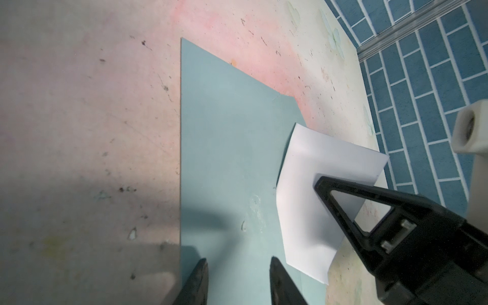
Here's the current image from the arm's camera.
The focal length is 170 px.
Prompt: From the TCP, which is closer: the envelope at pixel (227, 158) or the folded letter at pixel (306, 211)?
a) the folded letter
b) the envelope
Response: b)

